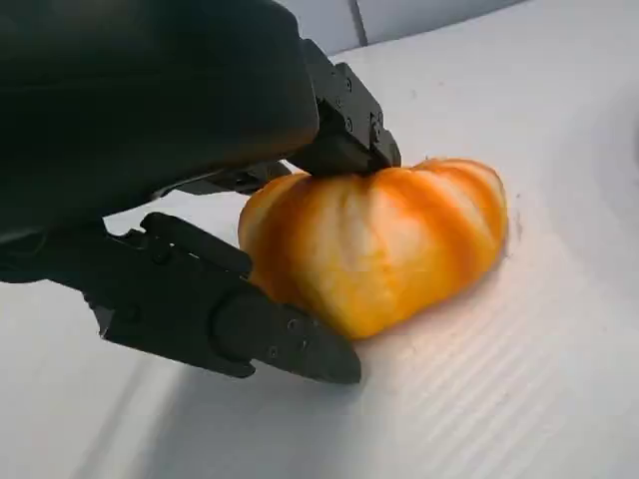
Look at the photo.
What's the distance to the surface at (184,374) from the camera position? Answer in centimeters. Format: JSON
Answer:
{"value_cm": 17}
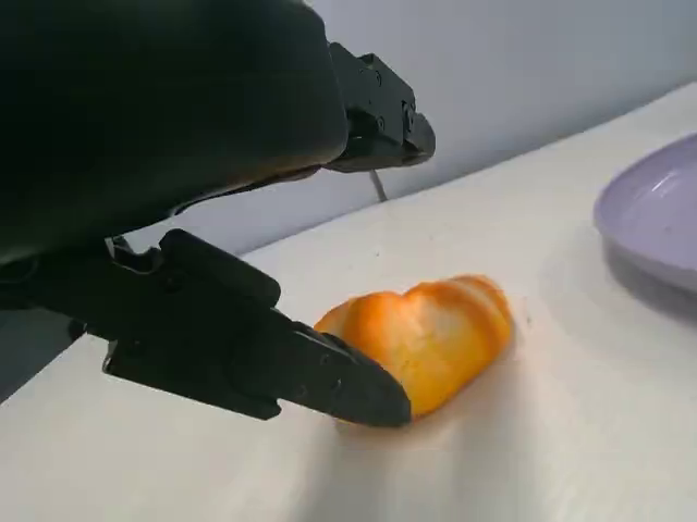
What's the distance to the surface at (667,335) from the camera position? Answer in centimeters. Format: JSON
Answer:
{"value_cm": 19}
